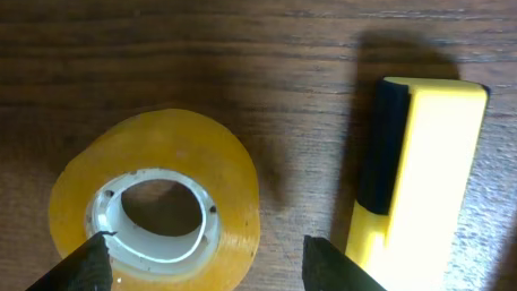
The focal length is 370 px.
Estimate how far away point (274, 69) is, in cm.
9.8
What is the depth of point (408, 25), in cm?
9.1
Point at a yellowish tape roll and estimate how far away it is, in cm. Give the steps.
Location: (175, 273)
Opposite edges: (89, 146), (243, 276)
Apparent span = √((243 − 89)² + (276 − 146)²) = 202 px
Actual span ≈ 5.2 cm
Depth = focal length × actual span / apparent span = 370 × 5.2 / 202 = 9.5 cm
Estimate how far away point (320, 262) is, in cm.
8.0
